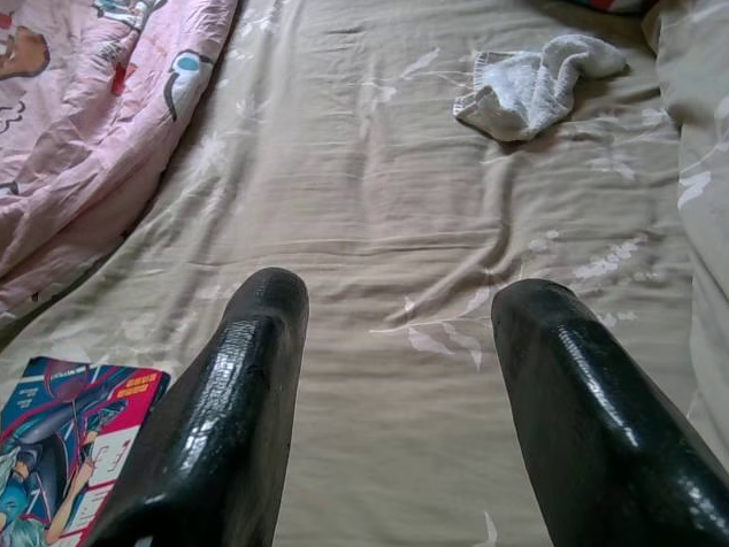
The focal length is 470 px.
the depth at the surface at (220, 185)? Use a full sentence. The range from the camera to the surface at (220, 185) is 56.0 centimeters.
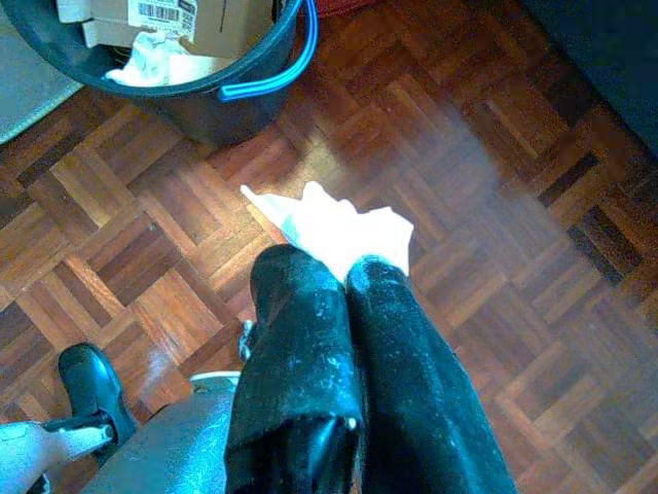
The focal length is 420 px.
the depth at the surface at (115, 259)? Use a full sentence. The range from the camera to the surface at (115, 259) is 64.7 centimeters.
